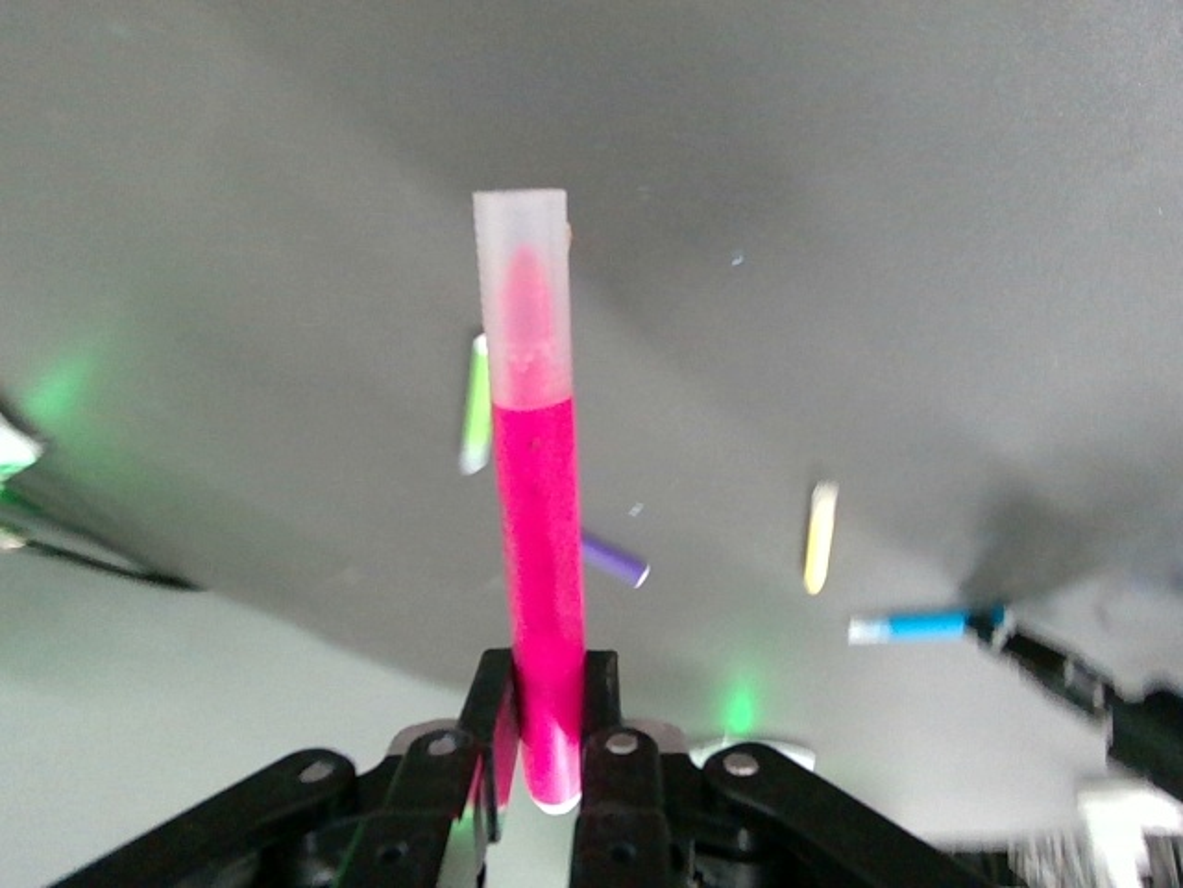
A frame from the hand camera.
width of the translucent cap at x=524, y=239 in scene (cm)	1.5
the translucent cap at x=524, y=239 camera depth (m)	0.117
